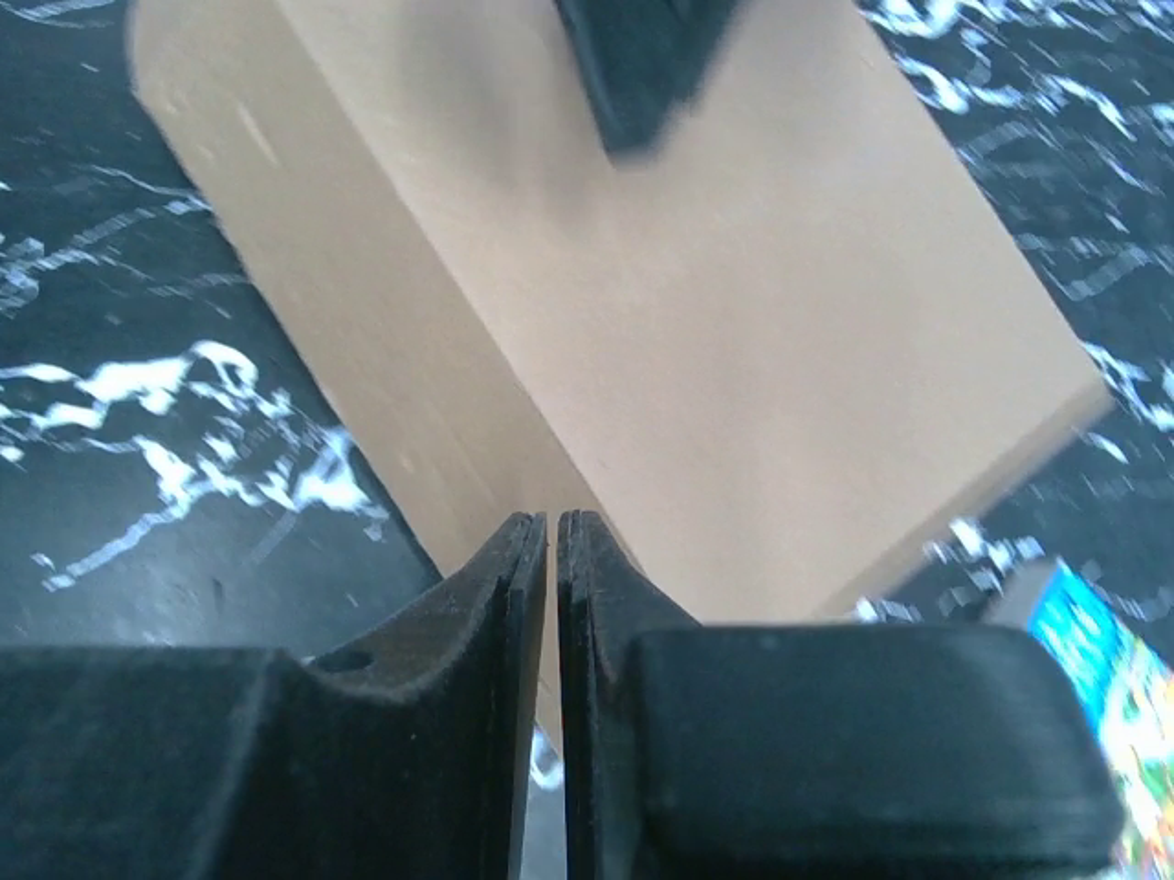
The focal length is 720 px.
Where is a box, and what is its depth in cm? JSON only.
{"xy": [767, 343], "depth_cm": 22.2}
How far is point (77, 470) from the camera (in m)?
0.224
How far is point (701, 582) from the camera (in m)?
0.204
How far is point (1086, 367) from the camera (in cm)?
25.1
